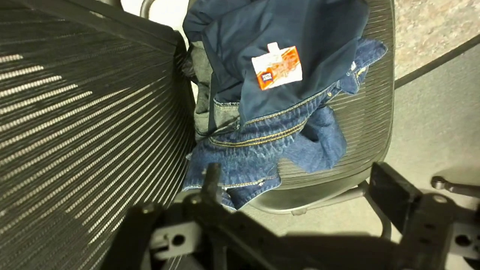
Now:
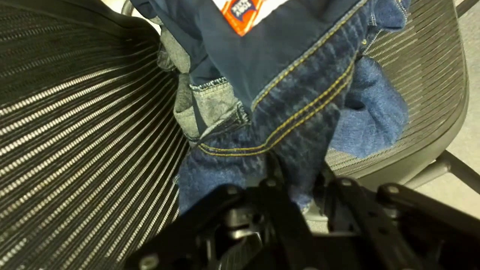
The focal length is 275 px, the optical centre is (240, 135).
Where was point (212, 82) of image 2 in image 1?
[230, 103]
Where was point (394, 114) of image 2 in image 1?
[336, 149]
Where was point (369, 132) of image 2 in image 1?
[317, 157]
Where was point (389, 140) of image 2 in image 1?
[329, 165]
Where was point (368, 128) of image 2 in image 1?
[317, 154]
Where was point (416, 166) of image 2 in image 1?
[343, 187]
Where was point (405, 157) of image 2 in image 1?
[337, 180]
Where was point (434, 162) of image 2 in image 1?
[356, 187]
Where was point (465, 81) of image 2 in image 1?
[388, 136]
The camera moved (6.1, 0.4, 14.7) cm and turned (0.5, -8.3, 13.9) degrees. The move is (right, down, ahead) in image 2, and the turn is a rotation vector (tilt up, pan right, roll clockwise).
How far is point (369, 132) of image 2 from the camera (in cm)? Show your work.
Match in image 1: (317, 157)
Lens distortion: small
Corrected for the turn = (317, 157) rotated by (-0.5, 8.3, -13.9) degrees = (365, 135)
Disparity in x = 365 - 369 = -4 px, too small to triangulate
Depth ≈ 36.5 cm
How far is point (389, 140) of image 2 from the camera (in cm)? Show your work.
Match in image 1: (329, 165)
Lens distortion: small
Corrected for the turn = (329, 165) rotated by (-0.5, 8.3, -13.9) degrees = (381, 141)
Disparity in x = 381 - 389 = -8 px, too small to triangulate
Depth ≈ 41.1 cm
